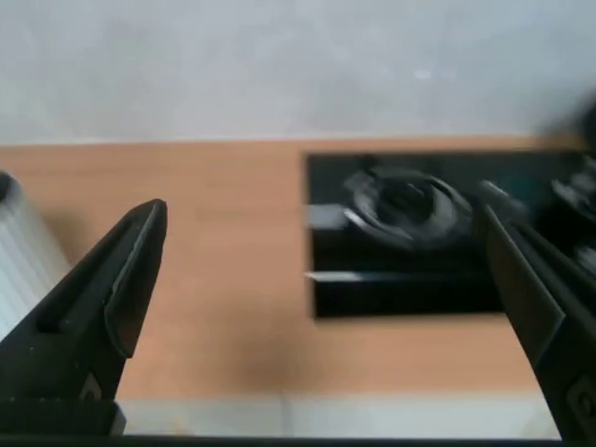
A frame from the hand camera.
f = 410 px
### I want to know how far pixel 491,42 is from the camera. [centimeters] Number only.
79.1

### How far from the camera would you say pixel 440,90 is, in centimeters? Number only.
85.5

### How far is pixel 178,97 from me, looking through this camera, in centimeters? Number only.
85.7

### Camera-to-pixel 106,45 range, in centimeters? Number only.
78.5

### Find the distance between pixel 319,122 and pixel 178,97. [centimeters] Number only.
30.8

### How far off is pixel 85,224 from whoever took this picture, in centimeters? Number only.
68.4

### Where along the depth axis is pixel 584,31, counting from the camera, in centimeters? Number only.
78.0

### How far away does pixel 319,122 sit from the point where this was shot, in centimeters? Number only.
90.2

